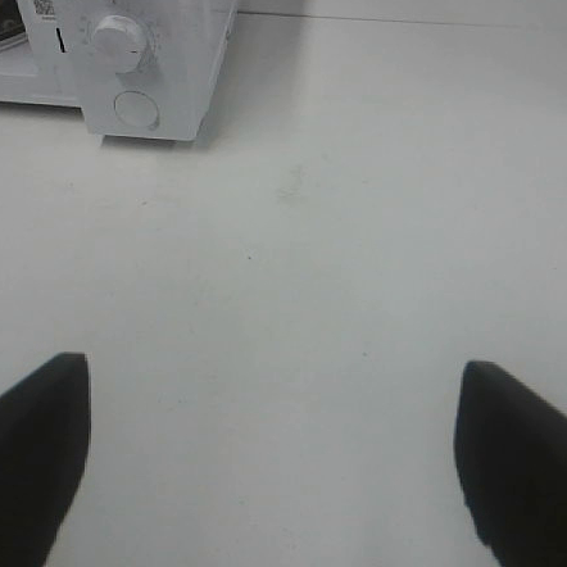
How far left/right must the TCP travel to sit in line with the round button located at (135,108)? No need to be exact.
Should be 11 cm to the left.
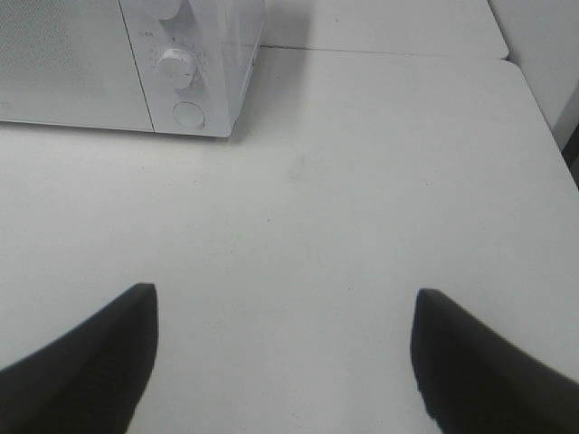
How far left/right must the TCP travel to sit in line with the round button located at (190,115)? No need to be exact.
Should be 10 cm to the left.
